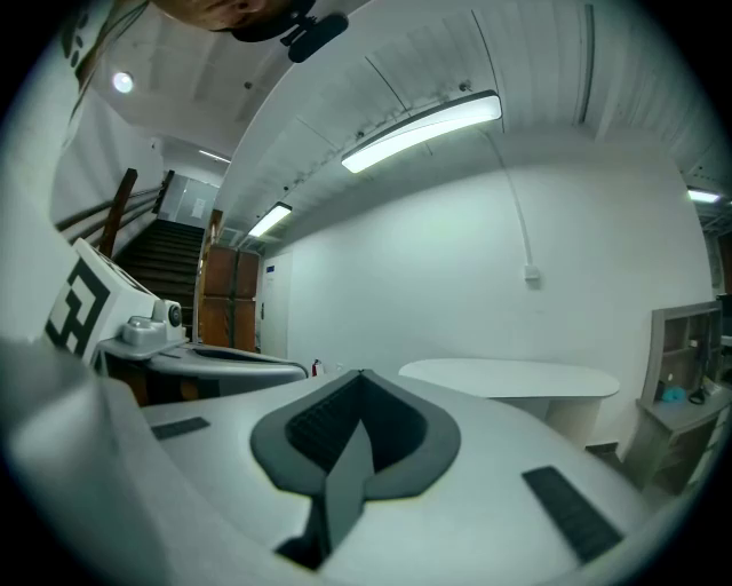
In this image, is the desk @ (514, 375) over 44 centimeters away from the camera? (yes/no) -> Yes
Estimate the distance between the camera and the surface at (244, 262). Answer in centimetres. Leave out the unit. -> 47
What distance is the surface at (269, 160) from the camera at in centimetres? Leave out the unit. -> 144
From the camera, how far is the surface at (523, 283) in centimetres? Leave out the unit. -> 90
